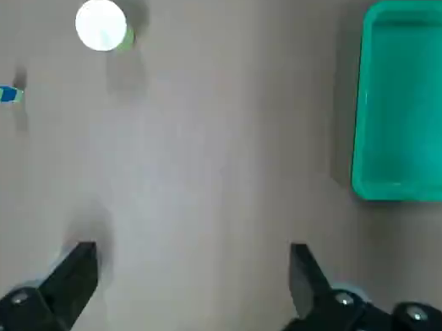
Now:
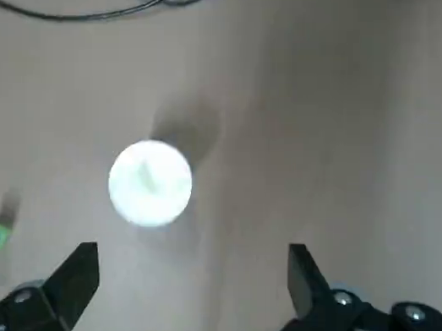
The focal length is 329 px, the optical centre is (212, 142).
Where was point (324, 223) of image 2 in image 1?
[226, 47]
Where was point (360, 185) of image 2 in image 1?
[247, 18]
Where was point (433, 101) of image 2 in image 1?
out of view
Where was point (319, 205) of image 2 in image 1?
[222, 35]
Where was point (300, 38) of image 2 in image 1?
out of view
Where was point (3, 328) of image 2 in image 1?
on the gripper
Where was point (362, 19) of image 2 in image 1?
out of view
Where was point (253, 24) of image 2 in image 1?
out of view
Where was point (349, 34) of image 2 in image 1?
out of view
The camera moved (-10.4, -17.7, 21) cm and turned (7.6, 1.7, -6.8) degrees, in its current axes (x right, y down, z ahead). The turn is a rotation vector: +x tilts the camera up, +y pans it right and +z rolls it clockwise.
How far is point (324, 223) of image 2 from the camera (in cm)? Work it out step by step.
Same point in image 1: (226, 47)
Lens distortion: small
Without the rotation = (226, 47) rotated by (-7.6, -1.7, 6.8) degrees = (224, 94)
Parallax in y = 94 - 223 = -129 px
Pixels from centre = 94 - 142 = -48 px
Depth = (focal length · move down - pixels from centre · move ahead) / parallax = (329 · (-17.7) - (-48) · 21) / (-129) = (-5823.3 - (-1008)) / (-129) = -4815.3 / (-129) = 37.3 cm
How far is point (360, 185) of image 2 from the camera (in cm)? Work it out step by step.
Same point in image 1: (247, 18)
Lens distortion: small
Without the rotation = (247, 18) rotated by (-7.6, -1.7, 6.8) degrees = (247, 70)
Parallax in y = 70 - 185 = -115 px
Pixels from centre = 70 - 142 = -72 px
Depth = (focal length · move down - pixels from centre · move ahead) / parallax = (329 · (-17.7) - (-72) · 21) / (-115) = (-5823.3 - (-1512)) / (-115) = -4311.3 / (-115) = 37.5 cm
